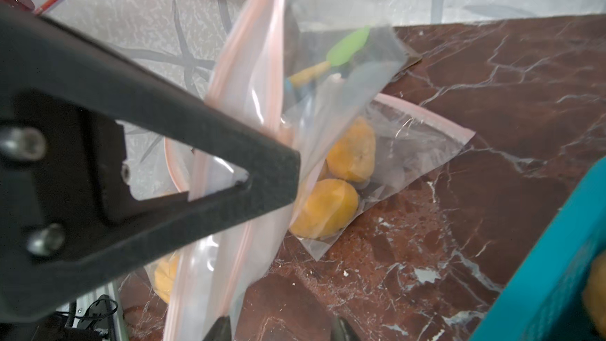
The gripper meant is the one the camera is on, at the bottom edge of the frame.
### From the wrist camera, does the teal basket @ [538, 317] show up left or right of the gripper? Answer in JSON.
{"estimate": "right"}

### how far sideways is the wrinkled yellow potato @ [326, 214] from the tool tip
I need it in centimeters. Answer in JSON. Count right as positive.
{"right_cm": 5.1}

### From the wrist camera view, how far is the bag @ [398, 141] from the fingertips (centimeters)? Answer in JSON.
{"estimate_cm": 29.9}

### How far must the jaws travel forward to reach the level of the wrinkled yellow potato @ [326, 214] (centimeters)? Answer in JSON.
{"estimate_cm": 16.0}

